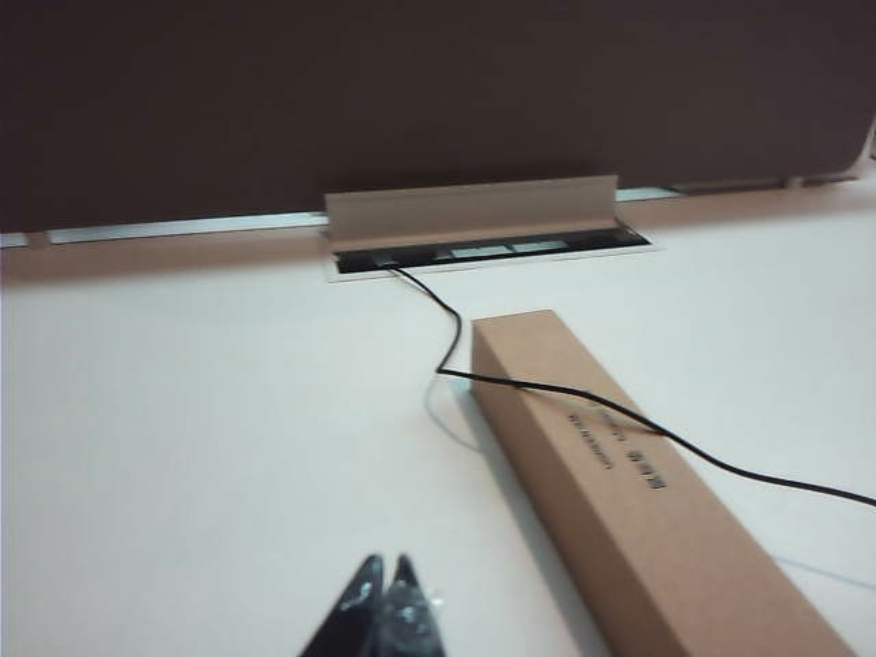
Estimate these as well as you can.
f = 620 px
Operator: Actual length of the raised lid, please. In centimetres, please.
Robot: 37
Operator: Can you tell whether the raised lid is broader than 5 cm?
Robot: Yep
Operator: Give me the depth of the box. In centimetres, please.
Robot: 32
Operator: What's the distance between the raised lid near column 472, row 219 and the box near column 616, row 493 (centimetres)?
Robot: 52
